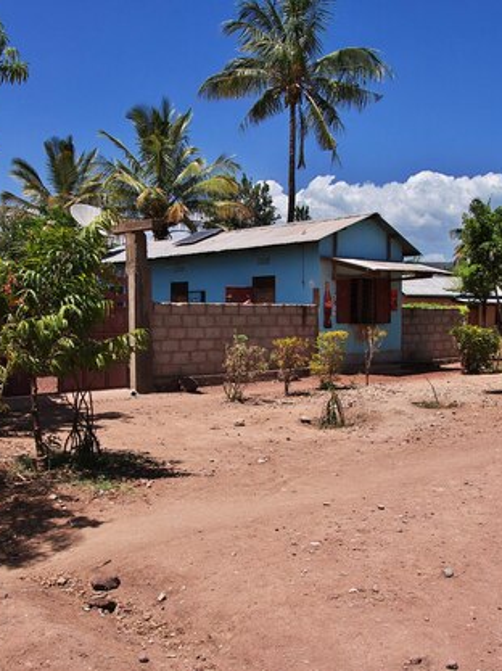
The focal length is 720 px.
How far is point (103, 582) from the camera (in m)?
4.746
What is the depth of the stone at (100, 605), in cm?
449.6
